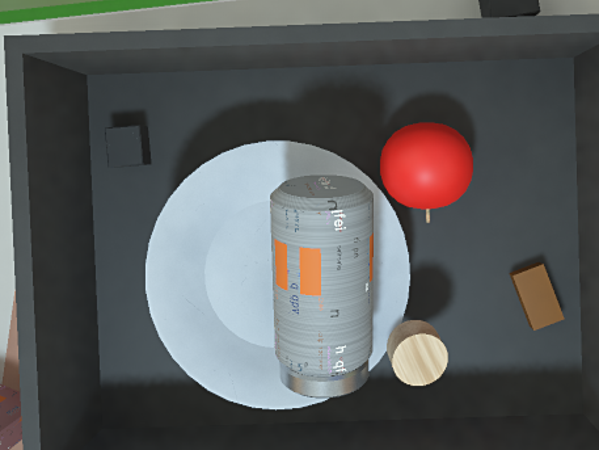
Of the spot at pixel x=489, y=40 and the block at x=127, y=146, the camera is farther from the block at x=127, y=146.
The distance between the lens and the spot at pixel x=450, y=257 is 612 millimetres.
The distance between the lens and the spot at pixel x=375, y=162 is 611 millimetres.
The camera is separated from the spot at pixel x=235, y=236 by 561 millimetres.
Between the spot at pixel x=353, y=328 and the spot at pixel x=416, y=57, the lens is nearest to the spot at pixel x=353, y=328.
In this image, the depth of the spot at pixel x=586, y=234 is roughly 580 millimetres.
